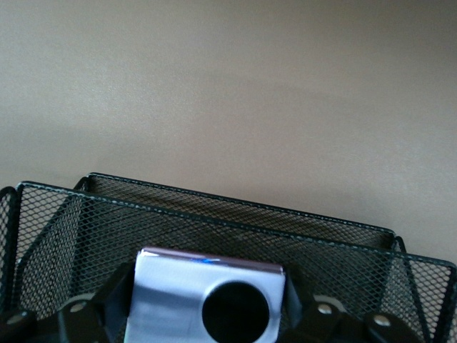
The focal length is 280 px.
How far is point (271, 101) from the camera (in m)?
0.207
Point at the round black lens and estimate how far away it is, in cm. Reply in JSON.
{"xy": [235, 313], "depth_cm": 13.3}
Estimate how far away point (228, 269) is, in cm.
13.4
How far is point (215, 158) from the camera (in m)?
0.211
